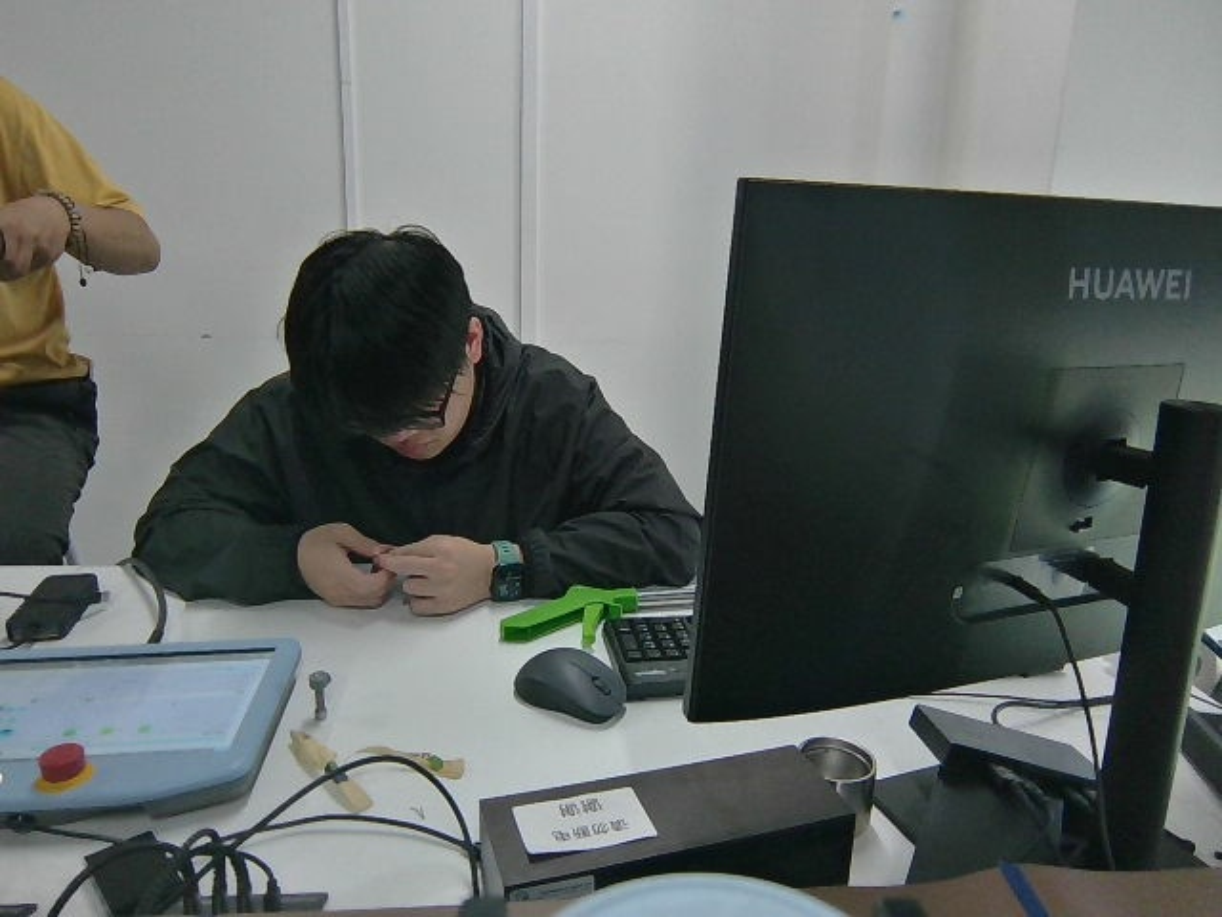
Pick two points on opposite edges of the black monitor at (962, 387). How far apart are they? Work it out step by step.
Actual size ~ 31.3 cm
Edges: (944, 688), (974, 194)
Size in pixels = sqrt((974 - 944)**2 + (688 - 194)**2) = 495 px
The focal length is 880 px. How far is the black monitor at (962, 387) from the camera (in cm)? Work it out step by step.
Distance = focal length * actual size / size in pixels = 880 * 31.3 / 495 = 55.6 cm
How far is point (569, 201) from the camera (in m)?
2.193
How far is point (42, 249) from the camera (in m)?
1.225
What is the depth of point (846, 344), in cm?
47.6
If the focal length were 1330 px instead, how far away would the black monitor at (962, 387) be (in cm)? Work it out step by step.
Distance = focal length * actual size / size in pixels = 1330 * 31.3 / 495 = 84.1 cm
